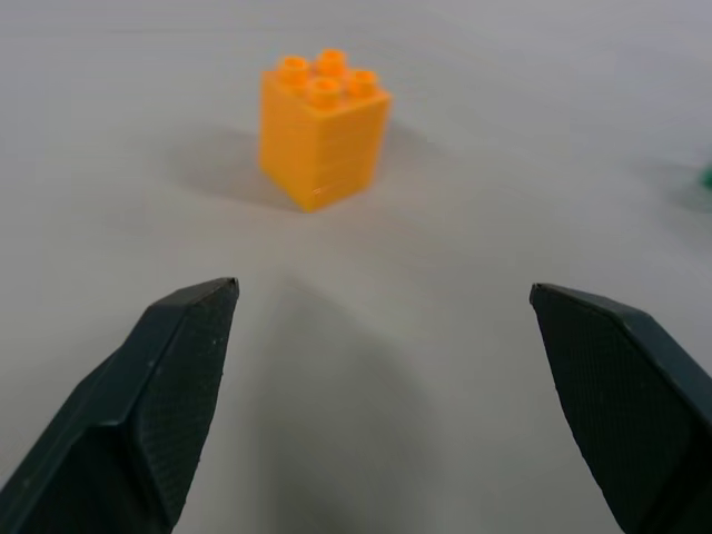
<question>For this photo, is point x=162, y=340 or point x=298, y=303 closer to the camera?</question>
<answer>Point x=162, y=340 is closest.</answer>
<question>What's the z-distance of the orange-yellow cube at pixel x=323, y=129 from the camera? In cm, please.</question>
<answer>14.1 centimeters from the camera.</answer>
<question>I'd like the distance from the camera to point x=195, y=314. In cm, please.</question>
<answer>The depth is 7.4 centimeters.</answer>
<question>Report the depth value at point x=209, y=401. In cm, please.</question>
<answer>It's 7.9 centimeters away.</answer>
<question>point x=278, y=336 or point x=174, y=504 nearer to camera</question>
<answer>Going with point x=174, y=504.</answer>
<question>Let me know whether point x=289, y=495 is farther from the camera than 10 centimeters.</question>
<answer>no</answer>
